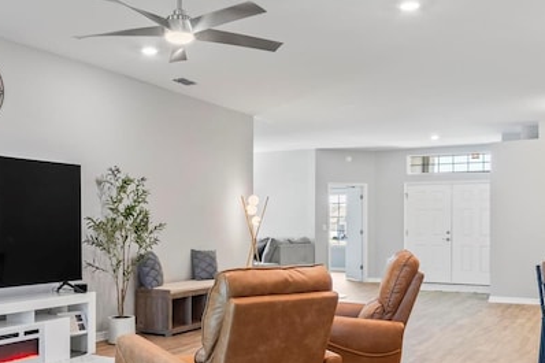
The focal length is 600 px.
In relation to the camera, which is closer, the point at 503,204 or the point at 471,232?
the point at 503,204

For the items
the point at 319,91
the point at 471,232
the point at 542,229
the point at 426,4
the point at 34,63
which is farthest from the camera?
the point at 471,232

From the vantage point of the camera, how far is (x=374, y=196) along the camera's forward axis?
12.9 m

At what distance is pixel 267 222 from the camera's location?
1289 cm

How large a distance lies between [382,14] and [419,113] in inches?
168

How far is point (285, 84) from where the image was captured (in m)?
6.90

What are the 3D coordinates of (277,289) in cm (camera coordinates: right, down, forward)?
(2, 46, 253)

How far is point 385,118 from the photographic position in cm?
909

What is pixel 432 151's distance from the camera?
12.4 metres

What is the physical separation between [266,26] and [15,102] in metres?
2.30

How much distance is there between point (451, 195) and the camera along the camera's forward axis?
12.0 metres

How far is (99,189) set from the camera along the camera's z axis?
6067 millimetres

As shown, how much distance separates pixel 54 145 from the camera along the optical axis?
5605mm

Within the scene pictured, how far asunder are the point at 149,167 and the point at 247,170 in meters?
2.20

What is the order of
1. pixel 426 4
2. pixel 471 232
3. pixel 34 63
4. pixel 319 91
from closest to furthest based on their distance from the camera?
pixel 426 4, pixel 34 63, pixel 319 91, pixel 471 232

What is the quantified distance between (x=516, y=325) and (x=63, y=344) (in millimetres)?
5191

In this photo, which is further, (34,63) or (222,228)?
(222,228)

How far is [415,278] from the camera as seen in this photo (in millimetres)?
3952

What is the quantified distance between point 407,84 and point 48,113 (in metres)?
3.86

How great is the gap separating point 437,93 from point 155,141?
342 cm

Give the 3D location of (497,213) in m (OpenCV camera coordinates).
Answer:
(3.46, 0.50, 9.43)

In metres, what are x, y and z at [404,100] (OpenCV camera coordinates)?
(1.67, -1.02, 7.84)

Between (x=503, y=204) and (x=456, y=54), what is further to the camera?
(x=503, y=204)
